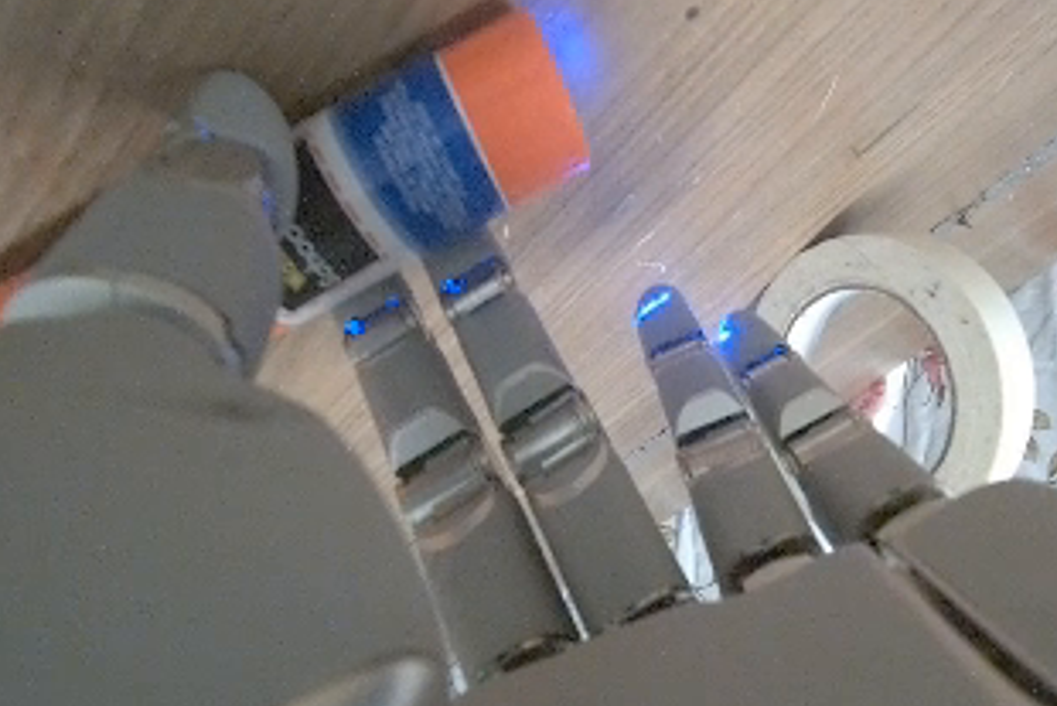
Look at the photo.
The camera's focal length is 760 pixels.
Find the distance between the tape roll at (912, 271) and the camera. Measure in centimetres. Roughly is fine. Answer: 27 cm
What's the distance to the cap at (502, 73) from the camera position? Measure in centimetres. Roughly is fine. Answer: 12 cm
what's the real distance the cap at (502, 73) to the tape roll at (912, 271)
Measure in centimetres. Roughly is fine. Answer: 19 cm
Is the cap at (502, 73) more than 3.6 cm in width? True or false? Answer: false
